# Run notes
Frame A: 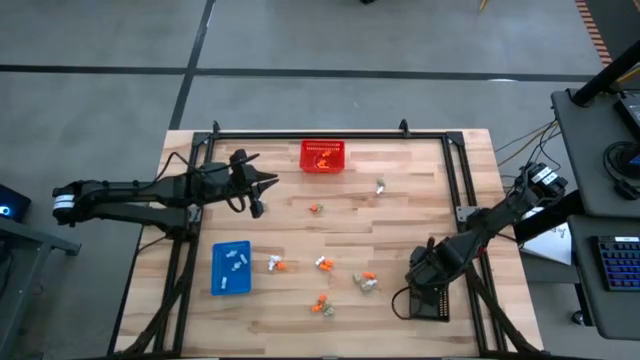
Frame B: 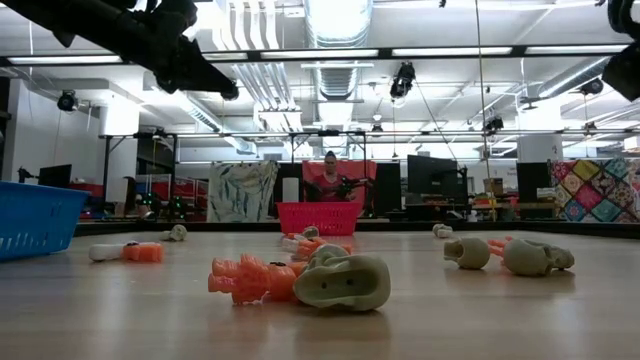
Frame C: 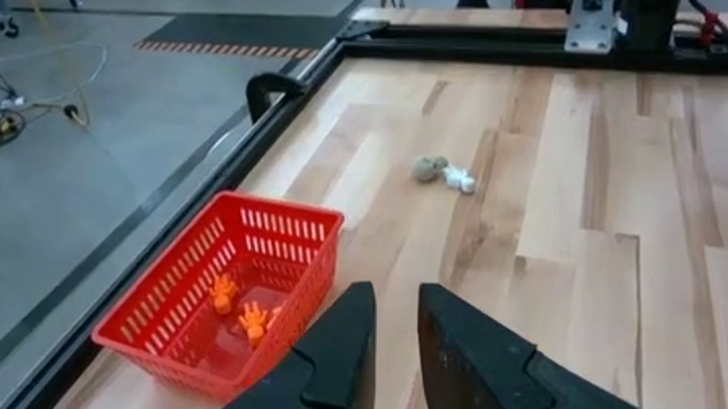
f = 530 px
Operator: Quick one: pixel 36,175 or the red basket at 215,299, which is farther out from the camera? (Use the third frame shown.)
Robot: Pixel 36,175 is further away.
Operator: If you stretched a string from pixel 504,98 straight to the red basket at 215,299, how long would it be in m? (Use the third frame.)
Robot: roughly 0.386 meters
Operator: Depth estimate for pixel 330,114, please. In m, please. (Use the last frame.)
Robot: Approximately 0.609 meters.
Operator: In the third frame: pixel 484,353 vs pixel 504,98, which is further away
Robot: Pixel 504,98 is further.
